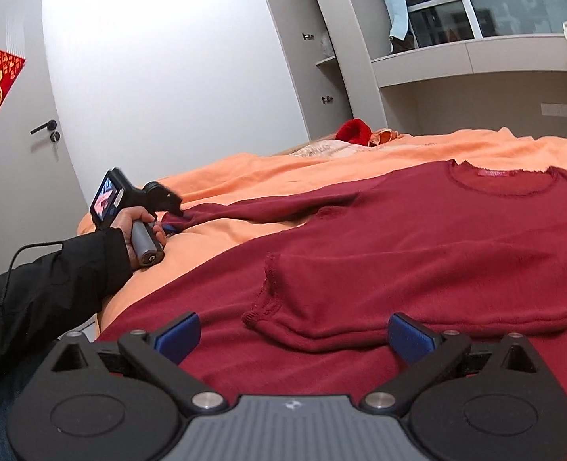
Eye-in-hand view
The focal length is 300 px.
From the look of it, the white wall at x=171, y=67 is 1530 mm from the camera.
The range offset of the surface at x=324, y=3 beyond the surface at x=355, y=195 is 1286 mm.
From the camera's viewpoint, the farther of the surface at x=344, y=323 and the surface at x=474, y=88 is the surface at x=474, y=88.
For the surface at x=458, y=257 versus the surface at x=141, y=313, closer to the camera is the surface at x=458, y=257.
The segment joining the white wall at x=171, y=67 and the surface at x=474, y=88 has a length of 2067 mm.
Straight-line distance, the surface at x=458, y=257 to the surface at x=324, y=3: 2300 mm.
The segment joining the surface at x=355, y=195 and the surface at x=528, y=186 has a length of 246 mm.
